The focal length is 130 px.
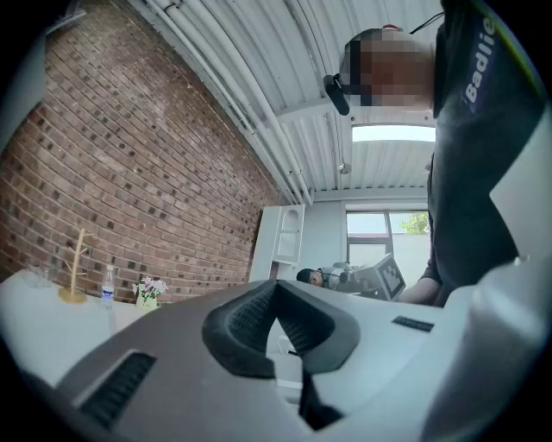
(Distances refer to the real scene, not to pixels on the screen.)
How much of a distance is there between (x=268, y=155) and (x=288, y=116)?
1.869ft

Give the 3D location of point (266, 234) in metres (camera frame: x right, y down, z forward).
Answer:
(-0.100, 0.196, 1.531)

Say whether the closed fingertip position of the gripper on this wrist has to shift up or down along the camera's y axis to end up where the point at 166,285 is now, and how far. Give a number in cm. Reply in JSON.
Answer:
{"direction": "down", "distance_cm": 40.4}

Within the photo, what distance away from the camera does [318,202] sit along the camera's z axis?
2795 mm

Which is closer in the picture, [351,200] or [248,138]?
[248,138]

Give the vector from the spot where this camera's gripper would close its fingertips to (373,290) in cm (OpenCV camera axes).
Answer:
(13.1, 5.0, 3.5)

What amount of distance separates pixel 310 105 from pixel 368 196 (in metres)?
2.091

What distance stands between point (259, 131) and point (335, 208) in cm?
209.9

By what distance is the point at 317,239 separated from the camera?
8.118ft

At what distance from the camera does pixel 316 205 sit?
2.790m

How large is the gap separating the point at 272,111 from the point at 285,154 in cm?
72.3

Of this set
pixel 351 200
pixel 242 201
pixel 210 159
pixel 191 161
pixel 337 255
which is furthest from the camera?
pixel 351 200

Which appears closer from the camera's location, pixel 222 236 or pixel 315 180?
pixel 222 236

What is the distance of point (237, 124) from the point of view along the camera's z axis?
1.304 metres

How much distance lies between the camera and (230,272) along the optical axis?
1235mm

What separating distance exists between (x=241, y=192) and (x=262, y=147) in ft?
2.196

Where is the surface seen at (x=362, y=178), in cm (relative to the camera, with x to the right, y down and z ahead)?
(169.9, -77.3, 220.8)

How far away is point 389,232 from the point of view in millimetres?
2204

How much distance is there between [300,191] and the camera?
251.6 cm

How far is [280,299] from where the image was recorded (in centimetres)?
9.8

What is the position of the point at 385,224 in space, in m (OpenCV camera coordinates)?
(2.363, 0.131, 2.300)

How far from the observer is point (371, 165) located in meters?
1.893

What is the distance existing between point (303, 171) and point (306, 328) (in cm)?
252.6

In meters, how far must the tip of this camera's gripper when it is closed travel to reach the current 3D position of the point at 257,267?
1.405

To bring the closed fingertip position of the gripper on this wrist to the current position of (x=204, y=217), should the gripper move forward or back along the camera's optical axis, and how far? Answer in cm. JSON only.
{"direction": "forward", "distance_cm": 88.9}

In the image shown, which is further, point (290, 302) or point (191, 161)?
point (191, 161)

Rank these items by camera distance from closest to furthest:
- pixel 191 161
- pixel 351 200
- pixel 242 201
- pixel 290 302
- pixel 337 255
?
pixel 290 302, pixel 191 161, pixel 242 201, pixel 337 255, pixel 351 200
